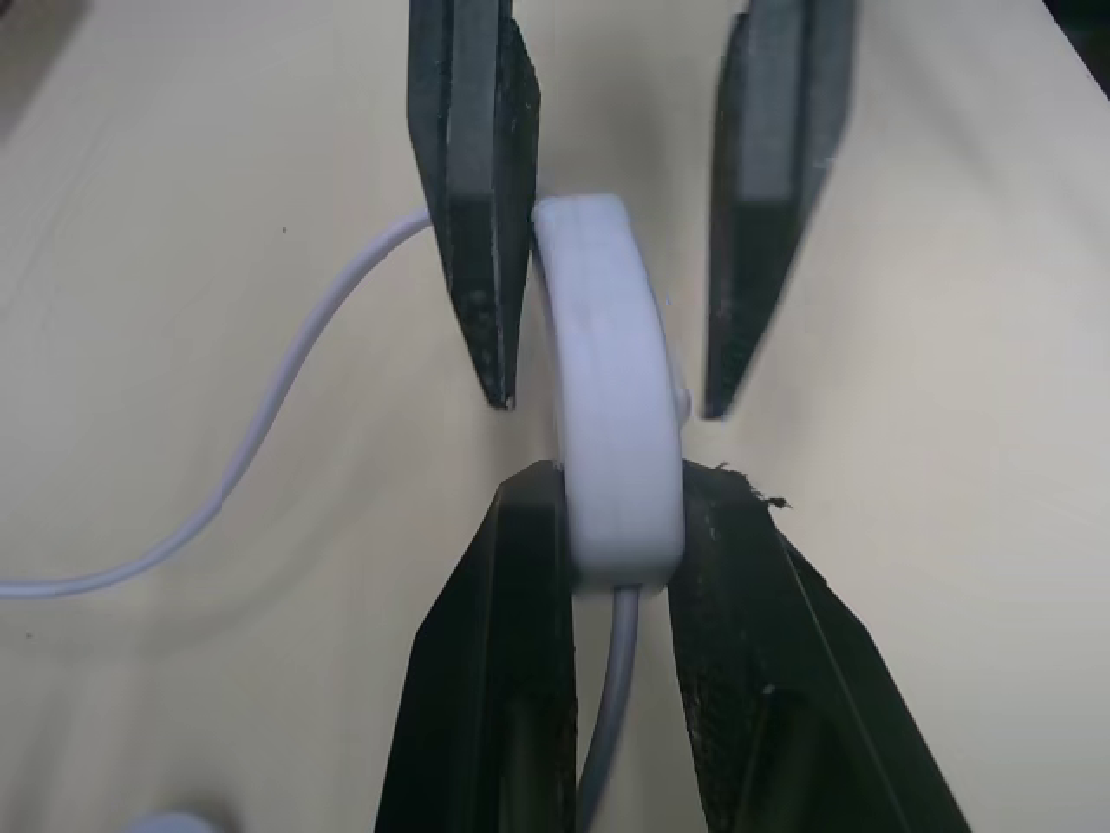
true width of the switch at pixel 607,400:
1.3 cm
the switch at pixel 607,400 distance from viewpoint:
7.7 cm
